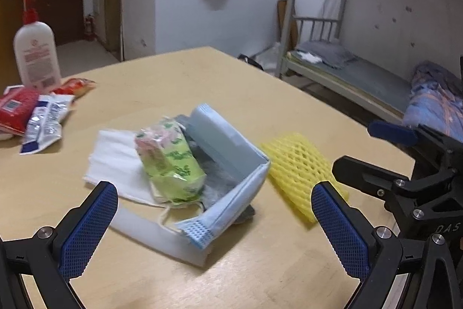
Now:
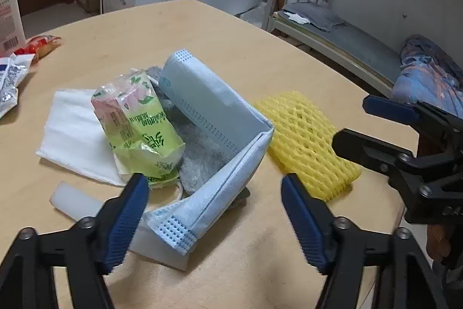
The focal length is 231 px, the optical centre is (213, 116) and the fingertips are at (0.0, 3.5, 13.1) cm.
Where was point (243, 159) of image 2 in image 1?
[247, 183]
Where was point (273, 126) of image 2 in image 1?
[270, 160]
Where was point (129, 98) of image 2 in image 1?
[164, 140]
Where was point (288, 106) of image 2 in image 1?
[288, 145]
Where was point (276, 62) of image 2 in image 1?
[284, 107]
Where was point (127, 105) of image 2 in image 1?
[163, 145]
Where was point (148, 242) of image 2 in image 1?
[176, 244]
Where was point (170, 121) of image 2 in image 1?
[195, 157]
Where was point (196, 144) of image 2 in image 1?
[215, 176]
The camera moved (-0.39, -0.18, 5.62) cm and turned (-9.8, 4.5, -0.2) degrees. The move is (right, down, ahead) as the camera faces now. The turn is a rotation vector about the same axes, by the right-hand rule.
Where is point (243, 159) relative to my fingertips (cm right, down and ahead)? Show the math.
In image 1: (247, 183)
Lens distortion: too large to triangulate
Depth ≈ 12.3 cm
Right of the camera = (x - centre x) * depth / focal length = (243 - 213) * 12.3 / 231 = 1.6 cm
Down from the camera = (y - centre y) * depth / focal length = (159 - 116) * 12.3 / 231 = 2.3 cm
From the fingertips = (right, down, depth) - fingertips = (1.6, 2.3, 12.3) - (0.0, 3.5, 13.1) = (1.6, -1.2, -0.8) cm
Is that point where the fingertips would close? maybe
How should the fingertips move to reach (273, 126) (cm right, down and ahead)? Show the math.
In image 1: (270, 160)
Lens distortion: too large to triangulate
Depth ≈ 13.4 cm
Right of the camera = (x - centre x) * depth / focal length = (273 - 213) * 13.4 / 231 = 3.5 cm
Down from the camera = (y - centre y) * depth / focal length = (126 - 116) * 13.4 / 231 = 0.6 cm
From the fingertips = (right, down, depth) - fingertips = (3.5, 0.6, 13.4) - (0.0, 3.5, 13.1) = (3.5, -2.9, 0.3) cm
Is that point where the fingertips would close? no
